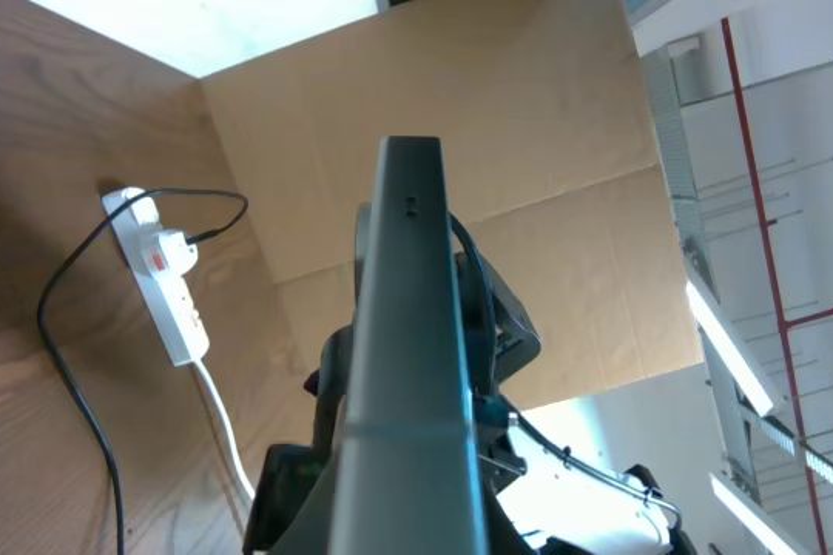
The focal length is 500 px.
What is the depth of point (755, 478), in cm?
334.4
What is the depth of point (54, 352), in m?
0.406
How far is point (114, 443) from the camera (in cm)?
44.6
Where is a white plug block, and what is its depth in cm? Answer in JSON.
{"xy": [150, 241], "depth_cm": 53.4}
